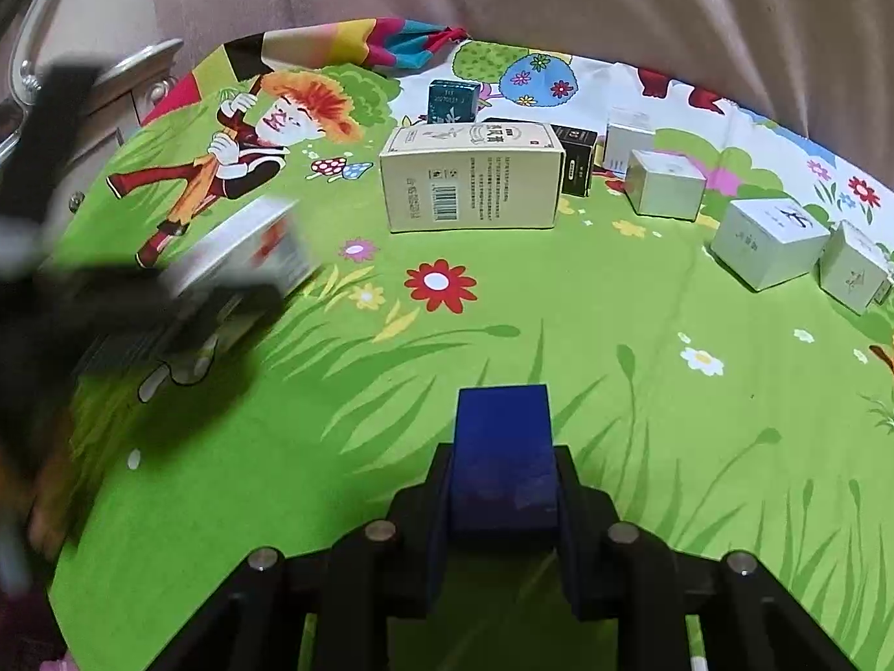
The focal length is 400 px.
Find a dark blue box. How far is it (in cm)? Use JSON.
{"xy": [504, 466], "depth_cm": 10.2}
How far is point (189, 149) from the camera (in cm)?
23.0
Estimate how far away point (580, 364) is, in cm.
15.9
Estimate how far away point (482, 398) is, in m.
0.119
